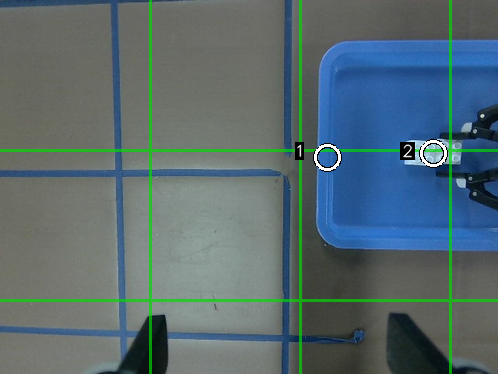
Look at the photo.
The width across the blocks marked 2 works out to 3.3 cm.
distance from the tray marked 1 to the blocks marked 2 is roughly 14.0 cm
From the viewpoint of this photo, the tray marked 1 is 47.1 cm away.
